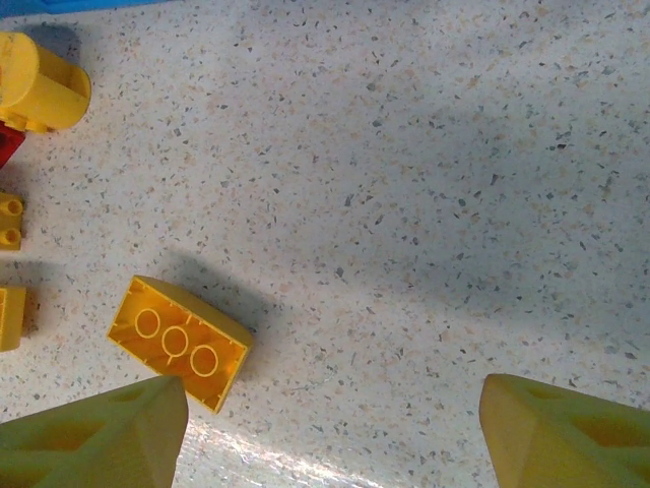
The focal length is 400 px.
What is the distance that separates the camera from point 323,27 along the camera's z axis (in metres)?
0.19

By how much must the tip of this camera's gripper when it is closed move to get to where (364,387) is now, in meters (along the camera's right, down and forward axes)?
(0.015, 0.025, 0.075)

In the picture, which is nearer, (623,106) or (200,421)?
(623,106)

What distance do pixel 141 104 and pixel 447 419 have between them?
21.4 centimetres

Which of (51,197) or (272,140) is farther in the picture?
(51,197)

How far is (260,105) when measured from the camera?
19.2 centimetres

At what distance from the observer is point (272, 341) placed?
18.1 cm

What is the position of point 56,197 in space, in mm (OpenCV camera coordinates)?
(-152, -28, 221)

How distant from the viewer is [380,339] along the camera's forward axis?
0.17 metres

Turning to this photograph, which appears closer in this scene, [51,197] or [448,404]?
[448,404]

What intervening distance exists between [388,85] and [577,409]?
0.15 metres

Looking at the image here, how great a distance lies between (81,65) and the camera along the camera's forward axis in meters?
0.22

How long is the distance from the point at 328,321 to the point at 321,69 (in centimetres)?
11.6

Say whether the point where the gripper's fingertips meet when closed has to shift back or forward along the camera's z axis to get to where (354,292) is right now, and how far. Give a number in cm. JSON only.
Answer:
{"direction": "forward", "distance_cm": 8.0}

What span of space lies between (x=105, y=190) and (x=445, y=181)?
0.575 ft

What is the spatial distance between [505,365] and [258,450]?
113 mm

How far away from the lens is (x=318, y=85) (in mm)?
185

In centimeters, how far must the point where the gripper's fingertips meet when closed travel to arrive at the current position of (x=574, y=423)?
4.9

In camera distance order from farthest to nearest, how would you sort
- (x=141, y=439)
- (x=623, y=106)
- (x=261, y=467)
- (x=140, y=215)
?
(x=140, y=215) → (x=261, y=467) → (x=623, y=106) → (x=141, y=439)

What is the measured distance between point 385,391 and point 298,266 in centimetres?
6.5

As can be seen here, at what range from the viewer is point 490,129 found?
16.4 centimetres

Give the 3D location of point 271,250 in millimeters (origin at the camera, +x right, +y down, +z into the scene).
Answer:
(-25, 1, 184)

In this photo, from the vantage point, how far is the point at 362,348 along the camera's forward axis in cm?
17.0

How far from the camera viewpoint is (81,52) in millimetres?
225

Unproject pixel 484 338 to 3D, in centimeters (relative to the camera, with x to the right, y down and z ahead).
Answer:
(6.3, 3.6, 15.8)

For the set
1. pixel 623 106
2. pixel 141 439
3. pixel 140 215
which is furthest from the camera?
pixel 140 215

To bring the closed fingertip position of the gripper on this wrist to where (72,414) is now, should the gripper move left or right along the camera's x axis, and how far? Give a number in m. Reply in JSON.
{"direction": "left", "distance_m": 0.048}
